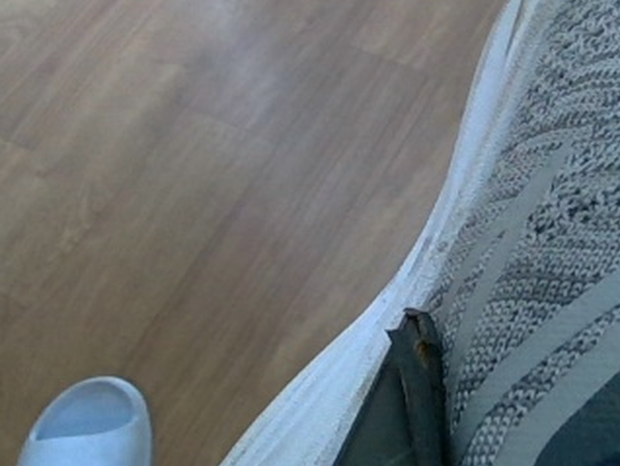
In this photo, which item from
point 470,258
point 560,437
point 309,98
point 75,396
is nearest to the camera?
point 560,437

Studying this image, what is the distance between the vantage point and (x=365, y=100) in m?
0.690

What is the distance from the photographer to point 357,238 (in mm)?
622

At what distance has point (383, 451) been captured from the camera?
7.4cm

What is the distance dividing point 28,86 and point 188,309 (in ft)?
0.953

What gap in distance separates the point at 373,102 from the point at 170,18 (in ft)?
0.764

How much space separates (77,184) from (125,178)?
41mm

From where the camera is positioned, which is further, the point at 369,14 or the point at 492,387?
the point at 369,14

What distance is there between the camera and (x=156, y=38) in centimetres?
76.0

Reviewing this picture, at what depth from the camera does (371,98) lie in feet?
2.260

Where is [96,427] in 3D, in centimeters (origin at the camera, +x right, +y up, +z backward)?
(-13.2, -12.0, -50.6)

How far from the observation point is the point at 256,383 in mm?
572

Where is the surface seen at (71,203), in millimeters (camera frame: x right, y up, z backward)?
(-199, 26, -670)

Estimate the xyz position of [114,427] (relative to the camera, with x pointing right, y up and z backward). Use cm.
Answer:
(-12.1, -12.0, -50.5)

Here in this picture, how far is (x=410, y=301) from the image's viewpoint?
0.123 metres

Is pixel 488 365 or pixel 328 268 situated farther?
pixel 328 268

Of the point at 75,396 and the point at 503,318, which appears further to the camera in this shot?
the point at 75,396

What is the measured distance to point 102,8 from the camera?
788 mm

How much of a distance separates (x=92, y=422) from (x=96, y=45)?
39.8cm

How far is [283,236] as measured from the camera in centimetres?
63.1

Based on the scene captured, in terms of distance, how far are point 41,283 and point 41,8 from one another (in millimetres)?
317

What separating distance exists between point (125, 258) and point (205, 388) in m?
0.132

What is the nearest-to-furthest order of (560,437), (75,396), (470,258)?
(560,437) → (470,258) → (75,396)
